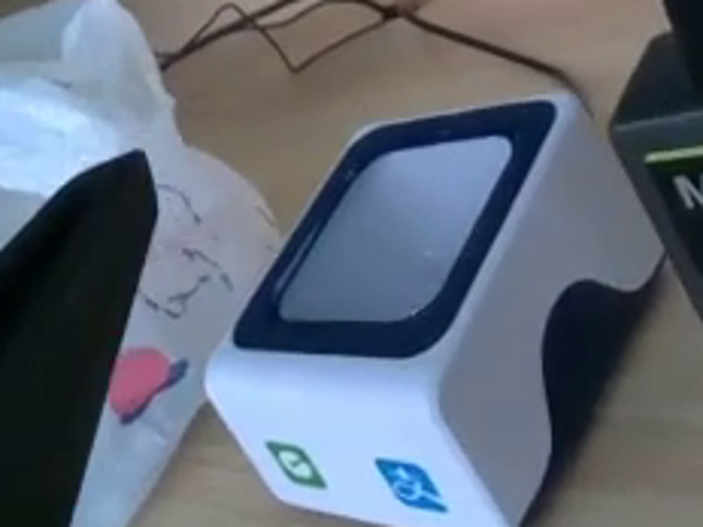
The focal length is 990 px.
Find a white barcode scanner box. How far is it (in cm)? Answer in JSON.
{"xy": [416, 358], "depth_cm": 23.3}
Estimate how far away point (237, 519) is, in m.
0.313
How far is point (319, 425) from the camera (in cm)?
25.6
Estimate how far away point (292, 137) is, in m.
0.572
